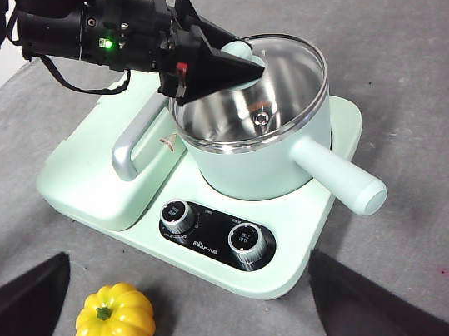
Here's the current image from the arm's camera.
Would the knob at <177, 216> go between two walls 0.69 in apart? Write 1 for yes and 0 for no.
0

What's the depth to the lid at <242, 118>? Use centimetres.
40

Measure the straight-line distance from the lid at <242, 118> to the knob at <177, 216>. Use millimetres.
125

